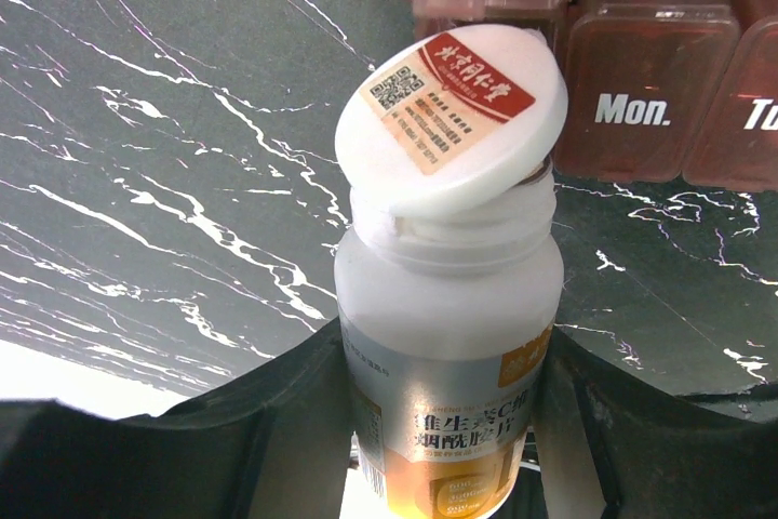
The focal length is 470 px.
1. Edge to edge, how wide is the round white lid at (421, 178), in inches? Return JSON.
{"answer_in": 1.5}
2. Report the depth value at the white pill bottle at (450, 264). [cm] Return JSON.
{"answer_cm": 8.0}
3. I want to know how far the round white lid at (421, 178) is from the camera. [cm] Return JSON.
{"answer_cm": 7.1}
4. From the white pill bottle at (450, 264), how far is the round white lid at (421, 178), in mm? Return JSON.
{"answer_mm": 17}
